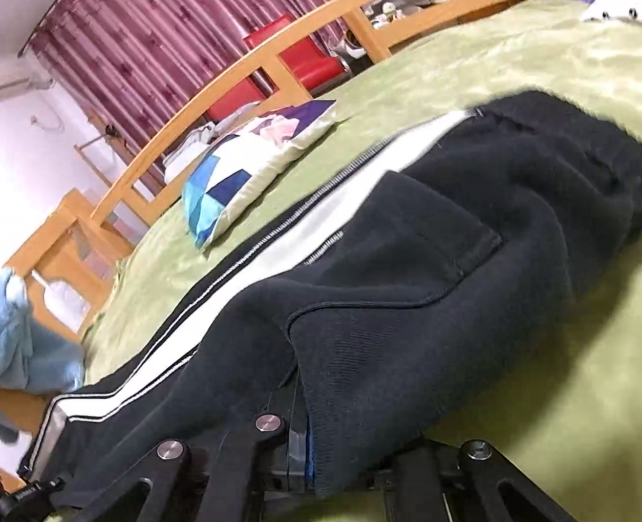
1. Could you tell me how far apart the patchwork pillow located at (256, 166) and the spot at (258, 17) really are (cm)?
187.4 cm
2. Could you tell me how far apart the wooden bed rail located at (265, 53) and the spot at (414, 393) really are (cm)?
92.2 cm
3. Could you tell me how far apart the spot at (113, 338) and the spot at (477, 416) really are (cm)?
70.9 cm
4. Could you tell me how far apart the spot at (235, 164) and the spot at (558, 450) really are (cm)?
54.2 cm
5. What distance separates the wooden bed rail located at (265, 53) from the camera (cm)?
73.6 cm
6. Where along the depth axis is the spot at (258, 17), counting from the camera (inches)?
63.8 in
